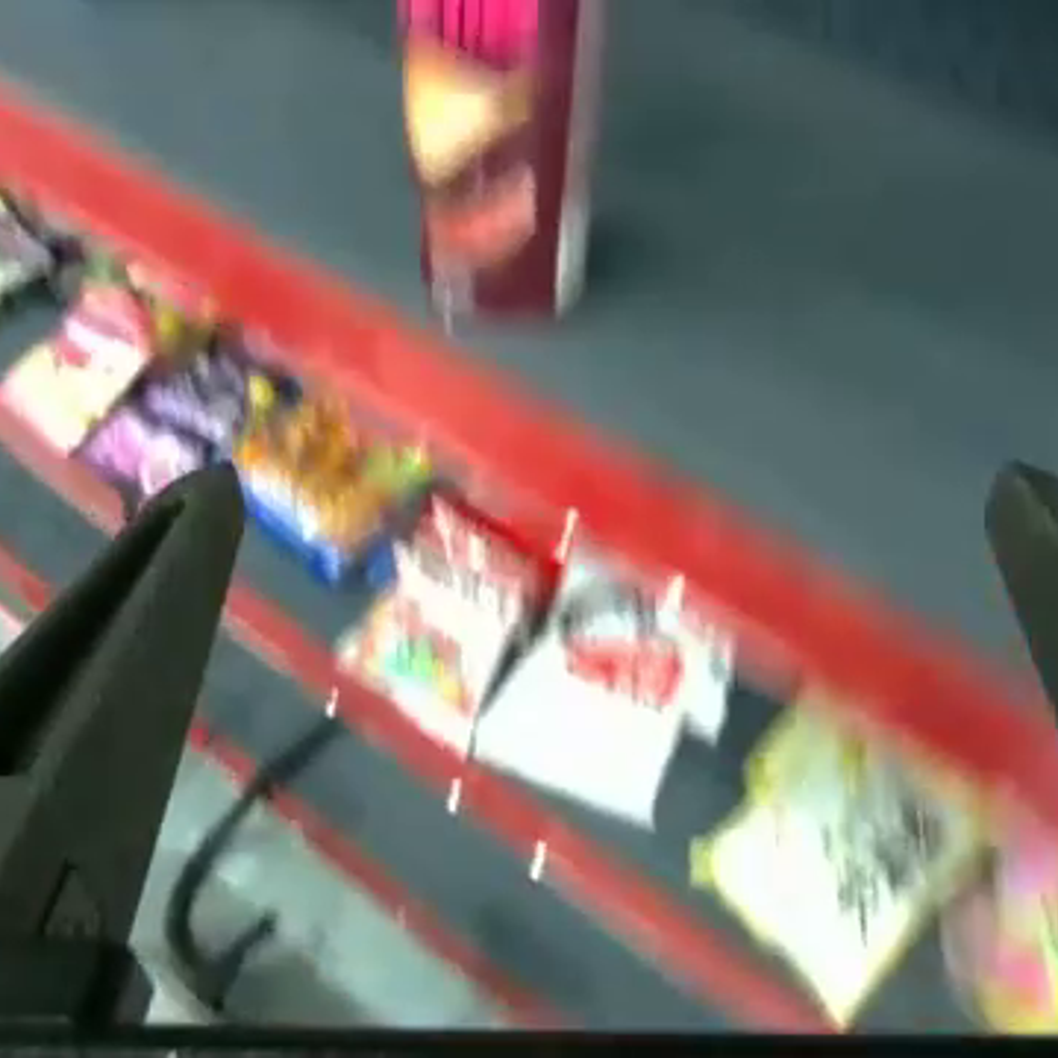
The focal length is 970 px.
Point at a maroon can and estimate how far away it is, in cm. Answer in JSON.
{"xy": [501, 57], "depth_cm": 25.9}
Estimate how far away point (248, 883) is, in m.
1.135
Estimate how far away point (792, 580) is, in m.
0.312
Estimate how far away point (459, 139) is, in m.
0.284
